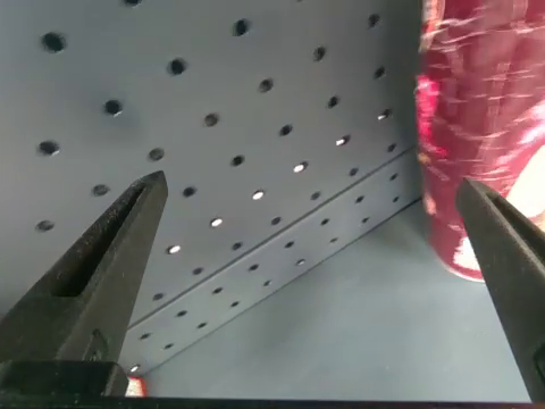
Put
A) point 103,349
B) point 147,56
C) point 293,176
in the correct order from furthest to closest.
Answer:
1. point 293,176
2. point 147,56
3. point 103,349

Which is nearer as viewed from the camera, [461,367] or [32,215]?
[32,215]

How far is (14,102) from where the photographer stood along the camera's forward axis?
10.8 centimetres

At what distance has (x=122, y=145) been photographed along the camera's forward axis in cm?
13.2

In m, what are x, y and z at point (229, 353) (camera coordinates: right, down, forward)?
(-0.027, 0.095, 0.234)

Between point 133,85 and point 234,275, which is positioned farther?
point 234,275

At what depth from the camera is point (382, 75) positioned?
165mm

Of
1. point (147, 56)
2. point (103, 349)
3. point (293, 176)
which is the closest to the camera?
point (103, 349)

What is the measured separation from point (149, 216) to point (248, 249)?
97mm

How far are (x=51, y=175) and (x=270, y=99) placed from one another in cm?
8.4

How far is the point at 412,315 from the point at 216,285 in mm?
117

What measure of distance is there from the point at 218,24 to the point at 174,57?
0.058 ft

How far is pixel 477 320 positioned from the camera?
0.669 ft

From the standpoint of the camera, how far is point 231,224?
18.5cm

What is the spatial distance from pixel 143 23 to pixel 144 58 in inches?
0.41

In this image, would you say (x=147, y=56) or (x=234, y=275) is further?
(x=234, y=275)

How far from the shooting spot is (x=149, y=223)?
4.47 inches

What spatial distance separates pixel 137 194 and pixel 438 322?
0.601ft

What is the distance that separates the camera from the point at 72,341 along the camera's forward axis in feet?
0.230

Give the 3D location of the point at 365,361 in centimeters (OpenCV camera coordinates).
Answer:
(5.4, 9.1, 21.2)

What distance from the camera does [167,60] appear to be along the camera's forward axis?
4.72 inches

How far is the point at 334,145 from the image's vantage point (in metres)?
0.181

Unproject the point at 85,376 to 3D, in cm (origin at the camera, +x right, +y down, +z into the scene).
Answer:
(-3.1, 2.9, 6.2)
